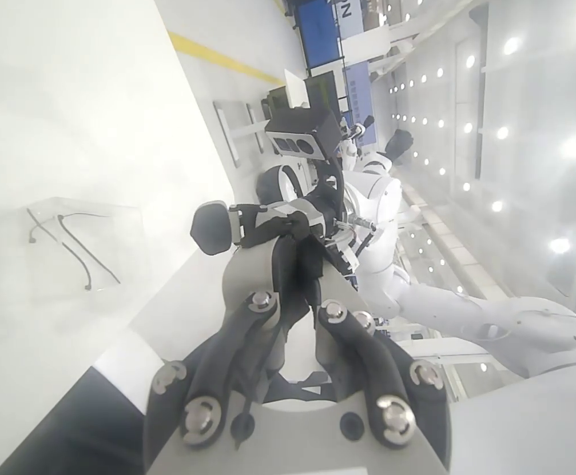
Given the point at column 424, row 146 and the point at column 504, row 206, the farther one from the lens is the point at column 424, row 146.
The distance from the camera to the point at column 365, row 28 is 5.35m.
The z-distance from the camera to the point at column 101, row 239 is 0.32m.
In this image, the depth of the point at column 489, row 89 is roughly 4.64m.
The point at column 80, row 437 lies at roughly 0.55m from the camera.
In camera coordinates, the point at column 253, row 24 has a depth of 3.04m.
The point at column 101, row 239 and the point at column 489, row 89 are 6.54m apart.
